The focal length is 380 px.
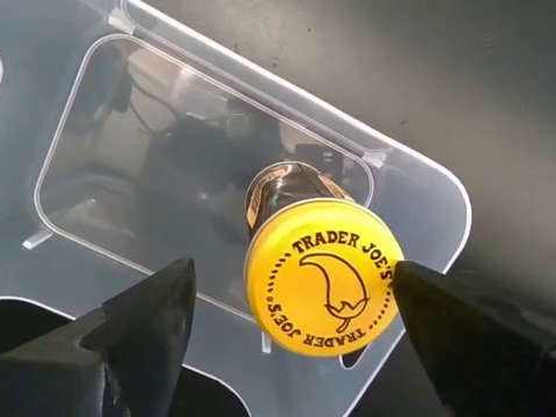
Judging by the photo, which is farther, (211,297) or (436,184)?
(211,297)

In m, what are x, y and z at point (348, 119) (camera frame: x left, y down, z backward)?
(-0.039, -0.050, -0.213)

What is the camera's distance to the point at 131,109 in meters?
0.20

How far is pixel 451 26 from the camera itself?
204mm

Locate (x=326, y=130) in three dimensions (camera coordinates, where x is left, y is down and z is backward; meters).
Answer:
(-0.027, -0.044, -0.213)

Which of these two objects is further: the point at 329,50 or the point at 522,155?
the point at 522,155

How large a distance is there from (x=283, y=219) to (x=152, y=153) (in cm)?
13.0

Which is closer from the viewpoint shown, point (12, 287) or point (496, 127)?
point (12, 287)

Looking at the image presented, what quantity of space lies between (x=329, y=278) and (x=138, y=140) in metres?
0.15

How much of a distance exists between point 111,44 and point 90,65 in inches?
0.62

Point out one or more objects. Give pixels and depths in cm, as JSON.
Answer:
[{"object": "yellow-lidded spice jar", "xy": [324, 289], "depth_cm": 11.0}]

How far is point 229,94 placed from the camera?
204mm

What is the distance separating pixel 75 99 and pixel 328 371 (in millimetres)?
192

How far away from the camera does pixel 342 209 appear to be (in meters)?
0.11

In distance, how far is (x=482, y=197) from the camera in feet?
0.76

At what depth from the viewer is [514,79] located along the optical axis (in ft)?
0.70

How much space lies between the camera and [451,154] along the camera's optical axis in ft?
0.73

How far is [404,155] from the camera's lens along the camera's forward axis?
5.49 inches
